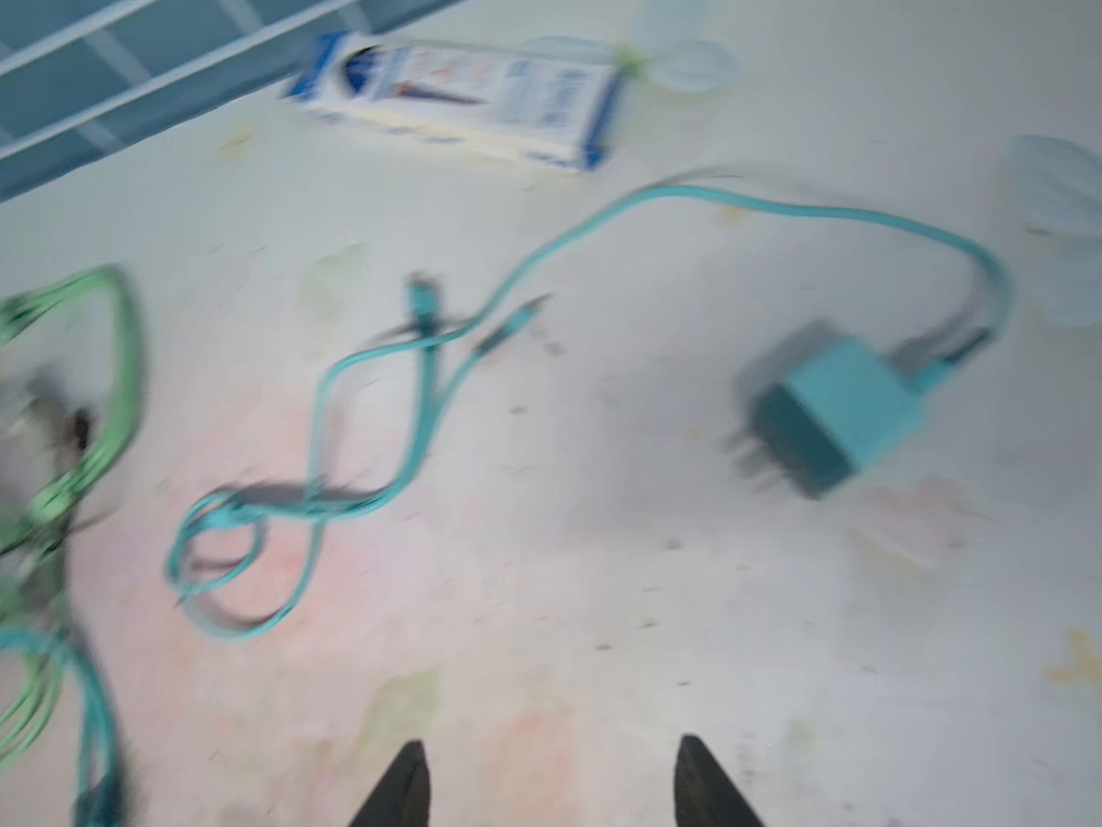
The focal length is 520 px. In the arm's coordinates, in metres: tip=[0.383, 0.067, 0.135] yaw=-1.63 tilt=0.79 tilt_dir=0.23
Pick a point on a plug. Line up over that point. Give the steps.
Plug: pixel (840, 410)
Going straight down, the gripper lands at: (621, 690)
Offset right in the image ≈ 0.086 m
Offset up in the image ≈ 0.091 m
Image right, in the arm's axes = (cos(yaw), sin(yaw)) = (cos(-1.63), sin(-1.63)) = (-0.059, -0.998)
Image up, in the arm's axes = (-sin(yaw), cos(yaw)) = (0.998, -0.059)
Move = offset right × image right + offset up × image up = 0.086 × (-0.059, -0.998) + 0.091 × (0.998, -0.059) = (0.086, -0.091) m
New position = tip + move = (0.383, 0.067) + (0.086, -0.091) = (0.469, -0.024) m
Distance to move = √(0.086² + (-0.091)²) = 0.125 m
Lined up before the move (within 0.02 m)? 0.125 ≥ 0.02, so no
